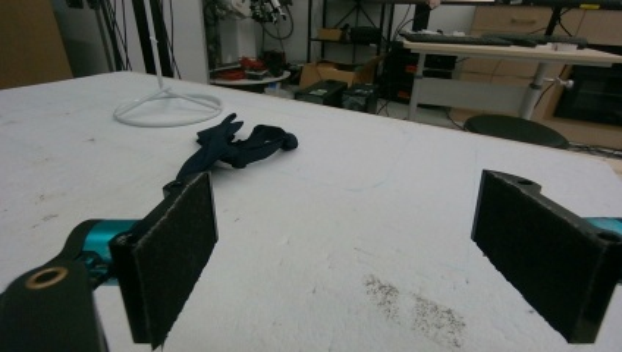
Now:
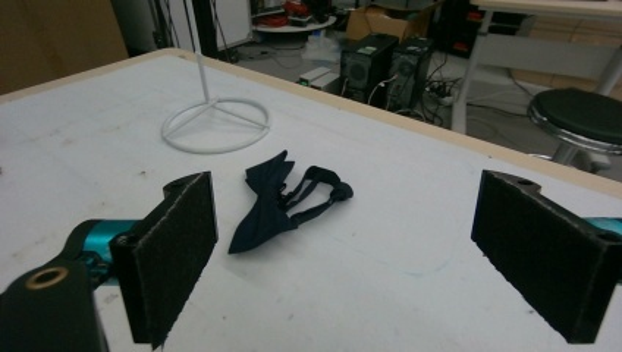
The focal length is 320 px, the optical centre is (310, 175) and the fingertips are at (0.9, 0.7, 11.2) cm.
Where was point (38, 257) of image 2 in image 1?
out of view
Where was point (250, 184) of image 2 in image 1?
[200, 142]
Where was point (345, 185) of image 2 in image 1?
[291, 135]
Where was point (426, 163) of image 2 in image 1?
[364, 128]
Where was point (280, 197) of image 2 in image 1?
[229, 144]
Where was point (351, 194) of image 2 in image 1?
[296, 144]
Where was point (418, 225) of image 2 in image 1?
[358, 162]
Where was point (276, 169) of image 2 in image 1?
[225, 126]
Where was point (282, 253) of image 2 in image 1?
[230, 182]
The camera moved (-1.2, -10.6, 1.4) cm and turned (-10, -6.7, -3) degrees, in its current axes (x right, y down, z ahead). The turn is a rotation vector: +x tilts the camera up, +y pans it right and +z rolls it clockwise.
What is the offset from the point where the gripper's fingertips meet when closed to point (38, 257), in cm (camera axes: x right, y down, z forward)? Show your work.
Match in image 1: out of view, so can't triangulate
Estimated depth ≈ 24.9 cm
Right of the camera ≈ -21.4 cm
Down from the camera ≈ 6.4 cm
From the fingertips = (right, down, depth) - fingertips = (-21.4, 6.4, 24.9) - (0.9, 0.7, 11.2) = (-22.3, 5.7, 13.7) cm
Would the fingertips close on that exact spot? no
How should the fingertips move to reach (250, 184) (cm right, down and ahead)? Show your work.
Match in image 1: (200, 142)
Lens distortion: small
Without the rotation = (200, 142) rotated by (10, 6.7, 3) degrees = (241, 81)
Disparity in y = 81 - 184 = -103 px
Pixels from centre = 81 - 175 = -94 px
Depth = (focal length × move down - pixels from centre × move ahead) / disparity = (320 × (-10.6) - (-94) × 1.4) / (-103) = (-3392 - (-131.6)) / (-103) = -3260.4 / (-103) = 31.7 cm
Right of the camera = (x - centre x) × depth / focal length = (250 - 310) × 31.7 / 320 = -5.9 cm
Down from the camera = (y - centre y) × depth / focal length = (184 - 175) × 31.7 / 320 = 0.9 cm
From the fingertips = (right, down, depth) - fingertips = (-5.9, 0.9, 31.7) - (0.9, 0.7, 11.2) = (-6.8, 0.2, 20.5) cm
Would the fingertips close on that exact spot? no
